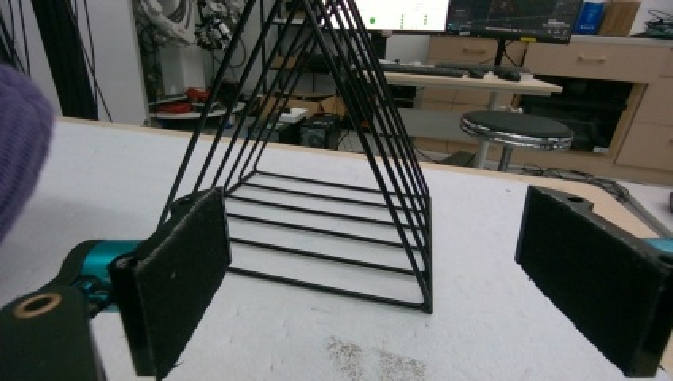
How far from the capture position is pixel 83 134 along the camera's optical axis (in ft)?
1.57

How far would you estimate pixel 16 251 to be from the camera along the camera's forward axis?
0.776 ft

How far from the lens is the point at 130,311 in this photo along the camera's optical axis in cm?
6.0

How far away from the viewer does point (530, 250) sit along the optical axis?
0.10m

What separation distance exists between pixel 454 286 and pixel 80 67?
149.6 centimetres

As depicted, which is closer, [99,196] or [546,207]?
[546,207]

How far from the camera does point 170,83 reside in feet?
9.40

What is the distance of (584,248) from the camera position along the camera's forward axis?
0.252ft

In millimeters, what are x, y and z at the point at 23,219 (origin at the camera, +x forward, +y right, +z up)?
(272, -249, -24)

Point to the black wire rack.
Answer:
(334,159)

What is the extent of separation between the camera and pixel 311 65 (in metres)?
2.98

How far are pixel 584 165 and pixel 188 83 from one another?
3090 mm

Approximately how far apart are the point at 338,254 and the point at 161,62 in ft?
10.19

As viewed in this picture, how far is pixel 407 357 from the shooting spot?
175 millimetres

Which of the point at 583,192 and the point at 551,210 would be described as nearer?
the point at 551,210

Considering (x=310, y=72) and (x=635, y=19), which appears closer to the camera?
(x=635, y=19)

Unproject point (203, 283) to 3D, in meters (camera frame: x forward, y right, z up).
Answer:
(0.083, -0.032, -0.023)

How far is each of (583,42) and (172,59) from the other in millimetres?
2885
